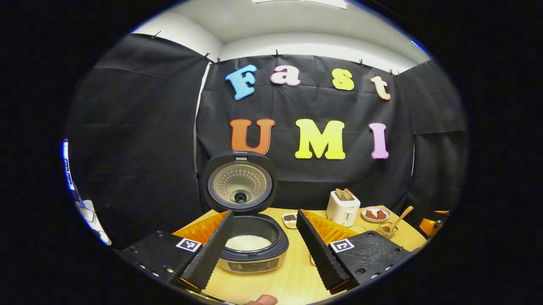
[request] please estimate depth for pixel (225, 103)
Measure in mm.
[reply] approximately 890 mm
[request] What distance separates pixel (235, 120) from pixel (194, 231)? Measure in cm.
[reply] approximately 87.3 cm
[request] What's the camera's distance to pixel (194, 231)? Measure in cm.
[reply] approximately 8.4 cm
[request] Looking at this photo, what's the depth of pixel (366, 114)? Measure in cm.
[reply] approximately 76.0 cm
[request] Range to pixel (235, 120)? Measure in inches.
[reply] approximately 34.3 in
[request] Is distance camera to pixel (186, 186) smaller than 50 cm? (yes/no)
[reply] no
